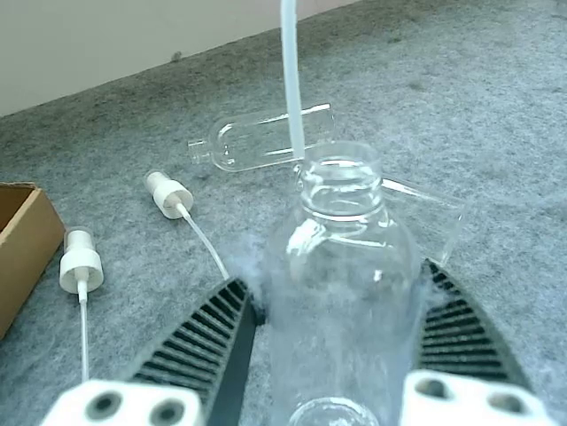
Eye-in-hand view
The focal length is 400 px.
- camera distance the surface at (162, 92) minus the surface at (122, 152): 7 cm
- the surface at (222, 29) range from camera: 48 cm
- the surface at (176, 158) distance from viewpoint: 33 cm
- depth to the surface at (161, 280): 24 cm
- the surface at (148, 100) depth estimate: 40 cm
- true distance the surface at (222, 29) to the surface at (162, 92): 13 cm
